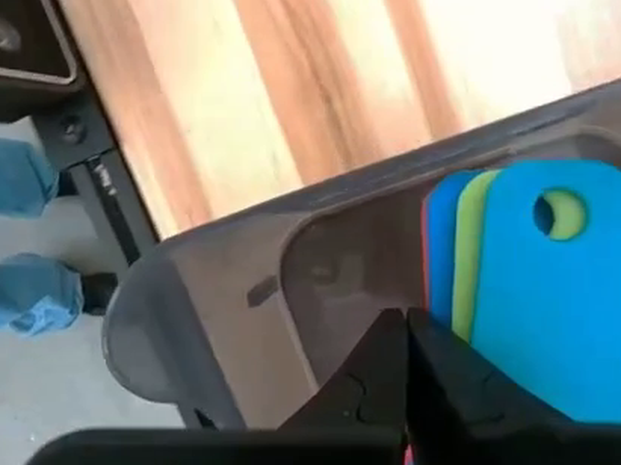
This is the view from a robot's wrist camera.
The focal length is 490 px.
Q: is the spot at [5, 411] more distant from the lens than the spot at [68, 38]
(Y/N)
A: Y.
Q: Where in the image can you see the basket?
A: [242, 275]
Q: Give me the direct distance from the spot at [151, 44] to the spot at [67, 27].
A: Approx. 0.029 m.
